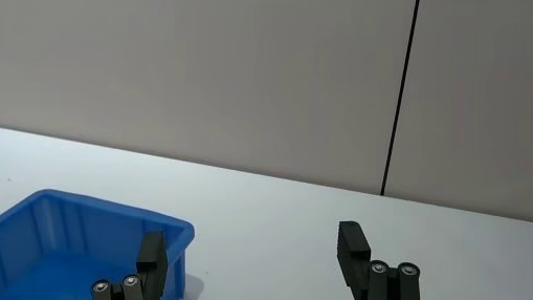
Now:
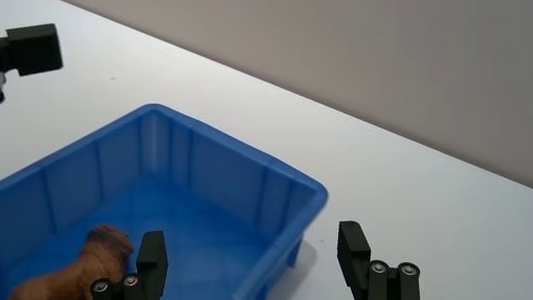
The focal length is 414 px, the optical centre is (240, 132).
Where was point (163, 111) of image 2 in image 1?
[53, 194]
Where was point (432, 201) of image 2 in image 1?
[296, 221]
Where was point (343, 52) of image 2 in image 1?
[208, 118]
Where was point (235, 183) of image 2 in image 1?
[123, 240]
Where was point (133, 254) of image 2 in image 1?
out of view
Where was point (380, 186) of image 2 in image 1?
[253, 218]
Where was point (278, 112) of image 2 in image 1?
[163, 178]
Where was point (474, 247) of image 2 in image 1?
[329, 247]
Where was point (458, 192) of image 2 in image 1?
[315, 209]
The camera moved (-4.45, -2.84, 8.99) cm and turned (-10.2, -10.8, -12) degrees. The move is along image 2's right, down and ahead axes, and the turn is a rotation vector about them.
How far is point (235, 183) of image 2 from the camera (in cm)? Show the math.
Same point in image 1: (123, 240)
Lens distortion: small
With the camera's turn undone = (123, 240) rotated by (10.2, 10.8, 12) degrees = (194, 145)
Shift in x = 194 - 235 = -41 px
Pixels from centre = 194 - 240 = -46 px
Depth = (focal length * move right - pixels from centre * move ahead) / shift = (414 * (-4.45) - (-46) * 8.99) / (-41) = (-1842.3 - (-413.54)) / (-41) = -1428.76 / (-41) = 34.8 cm
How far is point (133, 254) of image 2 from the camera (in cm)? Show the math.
Same point in image 1: out of view, so can't triangulate
Estimated depth ≈ 31.4 cm
